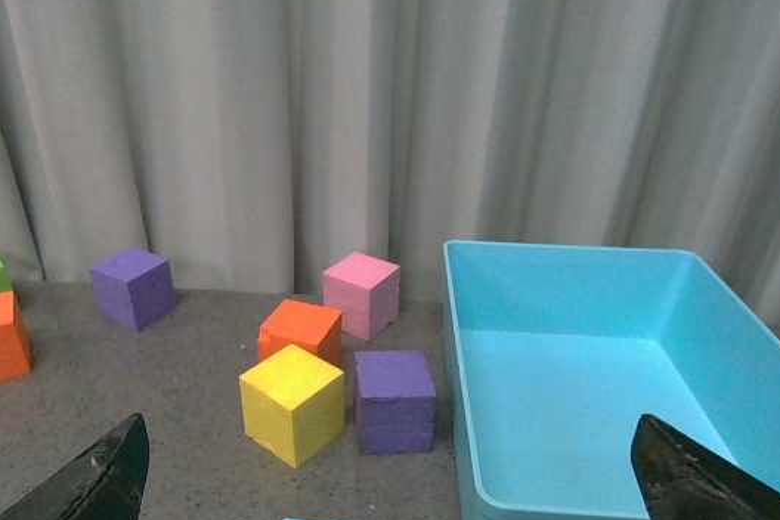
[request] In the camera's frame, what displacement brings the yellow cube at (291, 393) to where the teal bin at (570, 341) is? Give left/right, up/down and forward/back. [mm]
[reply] right: 278, then up: 26, then forward: 165
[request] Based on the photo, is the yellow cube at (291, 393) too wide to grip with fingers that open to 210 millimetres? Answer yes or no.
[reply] No
